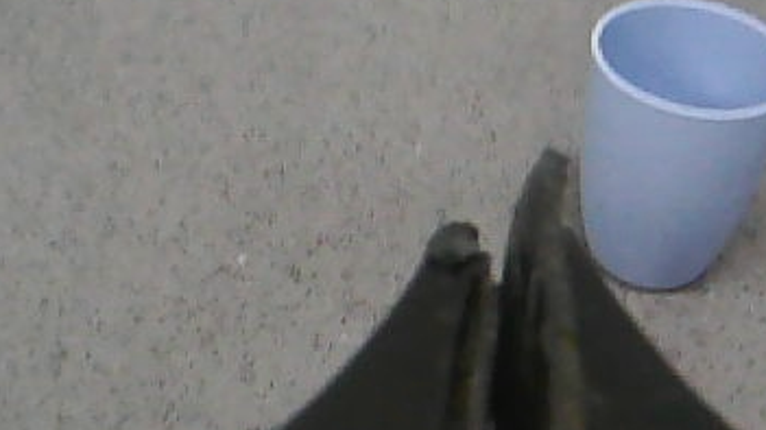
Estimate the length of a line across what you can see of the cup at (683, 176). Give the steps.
Actual size: about 11.7 cm
Endpoints: (673, 287), (701, 0)
Size in the image = sqrt((701 - 673)^2 + (287 - 0)^2) = 288 px
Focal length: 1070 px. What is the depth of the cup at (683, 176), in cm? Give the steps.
Distance from the camera = focal length * actual size / size in the image = 1070 * 11.7 / 288 = 43.5 cm
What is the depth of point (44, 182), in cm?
45.9
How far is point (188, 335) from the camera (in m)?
0.401
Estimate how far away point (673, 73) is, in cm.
44.6
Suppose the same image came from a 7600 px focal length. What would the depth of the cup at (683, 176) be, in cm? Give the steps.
Distance from the camera = focal length * actual size / size in the image = 7600 * 11.7 / 288 = 308.8 cm
